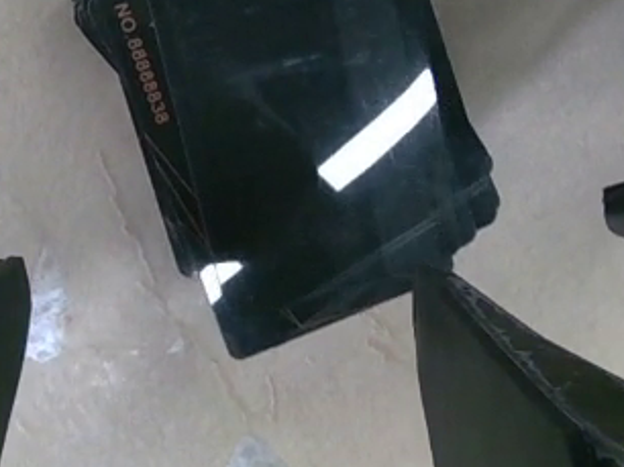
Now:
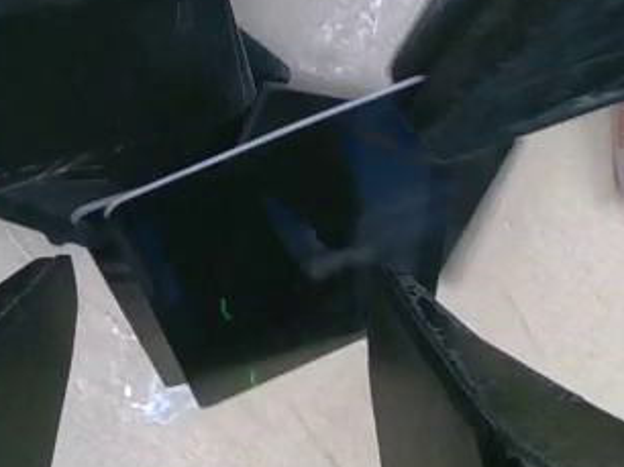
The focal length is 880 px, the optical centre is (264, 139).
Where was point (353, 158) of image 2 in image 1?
moved
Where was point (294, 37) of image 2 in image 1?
[484, 115]
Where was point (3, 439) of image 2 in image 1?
on the gripper
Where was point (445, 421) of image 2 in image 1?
on the gripper
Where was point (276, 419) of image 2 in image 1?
out of view
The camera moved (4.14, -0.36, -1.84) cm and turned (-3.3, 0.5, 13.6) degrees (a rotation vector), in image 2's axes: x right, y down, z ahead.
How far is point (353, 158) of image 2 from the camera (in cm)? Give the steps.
Match in image 1: it moved, so can't triangulate
Depth ~ 13.1 cm
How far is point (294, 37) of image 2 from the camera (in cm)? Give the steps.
Match in image 1: (484, 115)
Lens distortion: small
With the camera's turn undone = (484, 115) rotated by (3.3, -0.5, -13.6) degrees = (459, 14)
Disparity in x = 459 - 294 = 165 px
Pixels from centre = 459 - 264 = 195 px
Depth = (focal length * move right - pixels from centre * move ahead) / disparity = (880 * 4.14 - 195 * (-1.84)) / 165 = (3643.2 - (-358.8)) / 165 = 4002 / 165 = 24.3 cm
